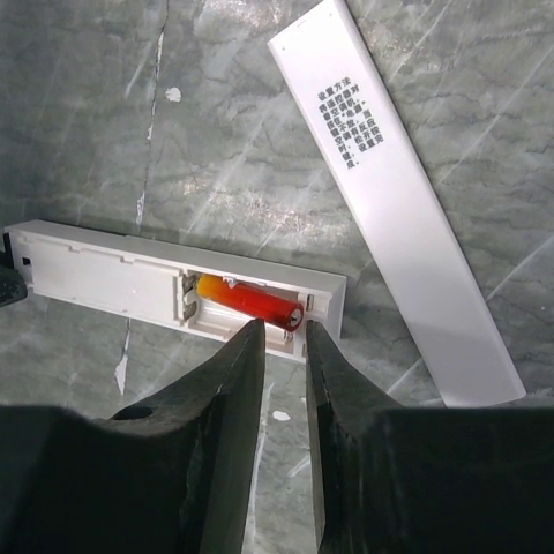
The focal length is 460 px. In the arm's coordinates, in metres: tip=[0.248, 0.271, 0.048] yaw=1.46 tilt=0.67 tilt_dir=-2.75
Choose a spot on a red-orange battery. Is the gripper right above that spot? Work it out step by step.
Red-orange battery: at (281, 312)
Going straight down, the gripper lands at: (287, 328)
Offset right in the picture: about -0.003 m
Offset up in the picture: about 0.006 m
Picture right, in the arm's axes = (cos(yaw), sin(yaw)) = (cos(1.46), sin(1.46)) = (0.111, 0.994)
Picture up, in the arm's axes = (-sin(yaw), cos(yaw)) = (-0.994, 0.111)
Move = offset right * picture right + offset up * picture up = -0.003 * (0.111, 0.994) + 0.006 * (-0.994, 0.111) = (-0.006, -0.002) m
Goal = tip + move = (0.248, 0.271) + (-0.006, -0.002) = (0.242, 0.269) m
Length of the move = sqrt((-0.006)^2 + (-0.002)^2) = 0.006 m
Lined up (within 0.02 m)? 0.006 < 0.02, so yes
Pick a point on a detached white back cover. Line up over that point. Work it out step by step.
Detached white back cover: at (323, 60)
Going straight down, the gripper lands at: (287, 328)
Offset right in the picture: about 0.004 m
Offset up in the picture: about 0.085 m
Picture right, in the arm's axes = (cos(yaw), sin(yaw)) = (cos(1.46), sin(1.46)) = (0.111, 0.994)
Picture up, in the arm's axes = (-sin(yaw), cos(yaw)) = (-0.994, 0.111)
Move = offset right * picture right + offset up * picture up = 0.004 * (0.111, 0.994) + 0.085 * (-0.994, 0.111) = (-0.084, 0.013) m
Goal = tip + move = (0.248, 0.271) + (-0.084, 0.013) = (0.164, 0.284) m
Length of the move = sqrt((-0.084)^2 + 0.013^2) = 0.085 m
Lined up to begin with (within 0.02 m)? 0.085 >= 0.02, so no
